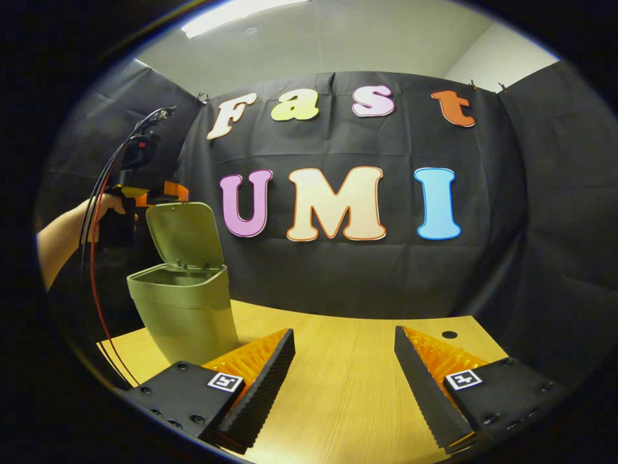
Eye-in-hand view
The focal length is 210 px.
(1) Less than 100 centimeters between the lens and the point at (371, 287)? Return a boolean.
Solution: True
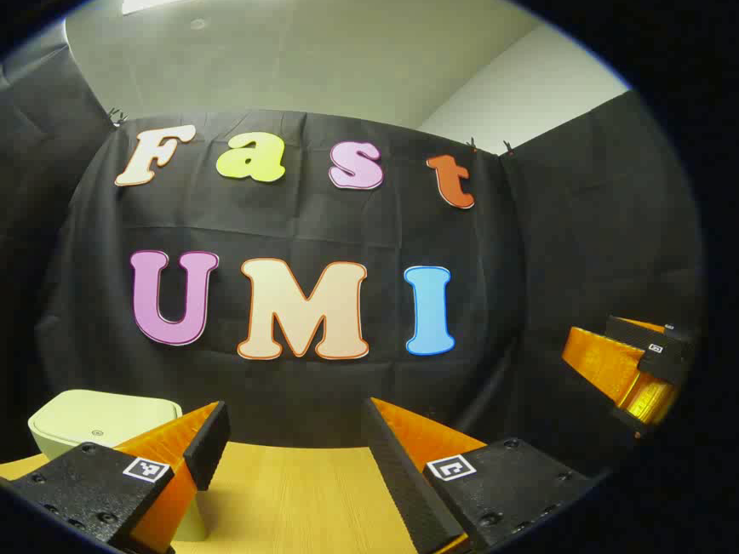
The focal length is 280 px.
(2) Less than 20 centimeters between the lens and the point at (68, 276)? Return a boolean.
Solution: False
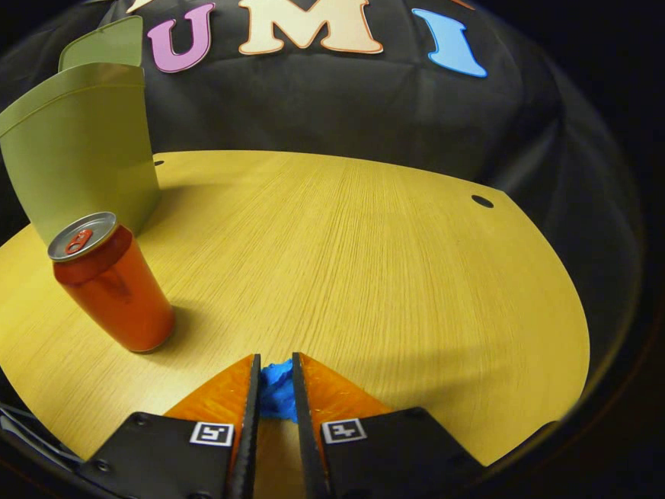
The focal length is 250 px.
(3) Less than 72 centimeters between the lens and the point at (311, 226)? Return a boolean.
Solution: True
